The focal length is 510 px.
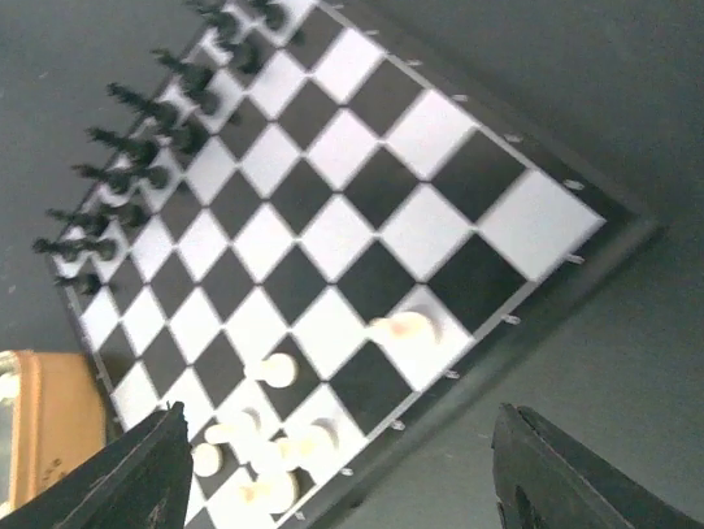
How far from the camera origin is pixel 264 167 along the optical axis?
0.275m

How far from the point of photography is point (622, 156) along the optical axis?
0.657 feet

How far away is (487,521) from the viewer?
20.2 cm

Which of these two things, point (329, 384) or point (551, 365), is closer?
point (551, 365)

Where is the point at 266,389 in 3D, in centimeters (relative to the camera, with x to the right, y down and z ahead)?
(-4.2, 6.1, 24.8)

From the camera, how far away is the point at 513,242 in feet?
0.659

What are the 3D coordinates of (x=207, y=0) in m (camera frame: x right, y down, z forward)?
(-0.103, -0.188, 0.353)

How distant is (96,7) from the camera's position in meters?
0.438

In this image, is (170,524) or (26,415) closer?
(170,524)

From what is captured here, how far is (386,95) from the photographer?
0.797ft

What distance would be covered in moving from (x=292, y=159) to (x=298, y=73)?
5.0 cm

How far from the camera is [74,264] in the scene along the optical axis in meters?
0.354

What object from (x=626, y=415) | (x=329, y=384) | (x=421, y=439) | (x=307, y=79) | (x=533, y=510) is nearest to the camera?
(x=533, y=510)

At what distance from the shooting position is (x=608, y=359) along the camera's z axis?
191 millimetres

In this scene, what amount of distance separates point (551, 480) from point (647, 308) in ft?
0.462

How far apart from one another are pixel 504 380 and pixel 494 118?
0.352 feet

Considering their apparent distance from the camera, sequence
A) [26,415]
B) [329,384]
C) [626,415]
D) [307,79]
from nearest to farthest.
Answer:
[626,415]
[329,384]
[307,79]
[26,415]

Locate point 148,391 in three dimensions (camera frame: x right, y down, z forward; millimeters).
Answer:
(-119, 74, 291)

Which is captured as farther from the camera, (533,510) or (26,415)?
(26,415)

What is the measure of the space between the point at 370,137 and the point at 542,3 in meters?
0.095

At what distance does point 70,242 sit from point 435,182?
0.270m

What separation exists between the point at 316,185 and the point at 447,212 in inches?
2.82

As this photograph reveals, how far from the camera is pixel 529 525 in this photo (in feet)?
0.269
